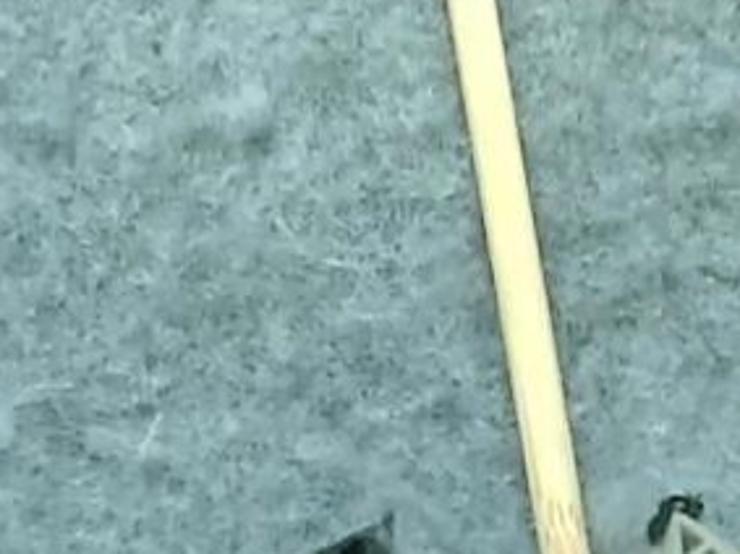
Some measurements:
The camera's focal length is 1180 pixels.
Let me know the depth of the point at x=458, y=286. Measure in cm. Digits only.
13.9
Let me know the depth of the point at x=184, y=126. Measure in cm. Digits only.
14.9
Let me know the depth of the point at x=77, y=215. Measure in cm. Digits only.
15.0
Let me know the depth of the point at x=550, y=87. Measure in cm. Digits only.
14.1
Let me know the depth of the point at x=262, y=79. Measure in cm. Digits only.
14.9
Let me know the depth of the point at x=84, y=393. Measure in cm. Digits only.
14.6
